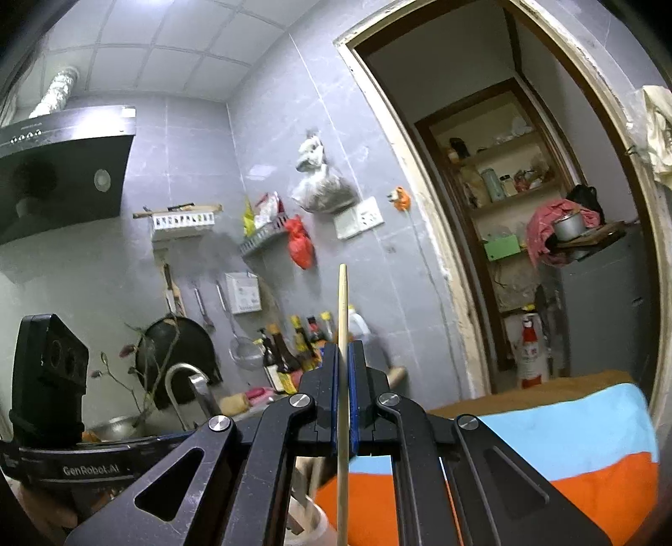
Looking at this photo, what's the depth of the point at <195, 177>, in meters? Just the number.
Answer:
0.97
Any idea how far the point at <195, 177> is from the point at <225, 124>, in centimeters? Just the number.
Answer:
44
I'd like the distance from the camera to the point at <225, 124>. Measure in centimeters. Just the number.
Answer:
115
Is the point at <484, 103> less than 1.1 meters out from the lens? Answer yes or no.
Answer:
No.
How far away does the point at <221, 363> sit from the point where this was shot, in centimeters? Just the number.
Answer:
88
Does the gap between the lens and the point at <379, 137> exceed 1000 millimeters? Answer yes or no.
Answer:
No.
